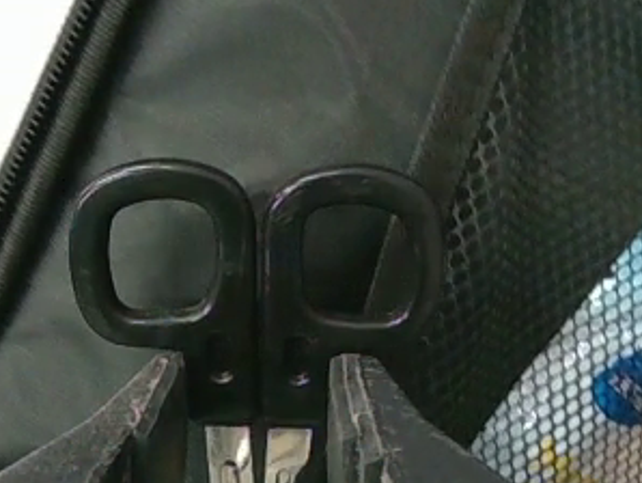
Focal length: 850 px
1. Straight-line distance, the surface at (416,281) to the surface at (421,169) in cm? Leave out the unit.
2.4
2. What's the distance to the surface at (296,447) from the camera position in cm? Leave out the unit.
15.3
3. Give me the depth of the surface at (421,169). Answer in cm. Leave out the unit.
15.9
4. Can you tell how far the surface at (192,382) is from the camera in cm? Leave out the unit.
14.6
5. Where along the depth axis is the surface at (416,281), counting from the camera in cm? Leave out the unit.
14.6
6. Camera distance of the surface at (470,244) in cm? Leave out the unit.
16.6
